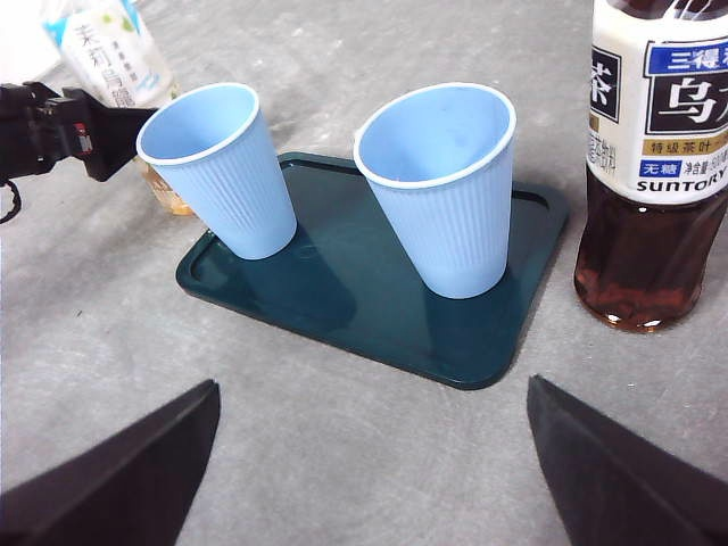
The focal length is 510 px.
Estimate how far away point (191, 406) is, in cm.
10.6
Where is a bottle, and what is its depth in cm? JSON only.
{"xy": [658, 116], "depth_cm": 18.4}
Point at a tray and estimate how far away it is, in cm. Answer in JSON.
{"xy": [342, 287], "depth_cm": 36.0}
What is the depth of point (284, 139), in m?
0.50
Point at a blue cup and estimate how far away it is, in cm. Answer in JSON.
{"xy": [216, 124], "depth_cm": 37.3}
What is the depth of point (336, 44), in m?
0.60
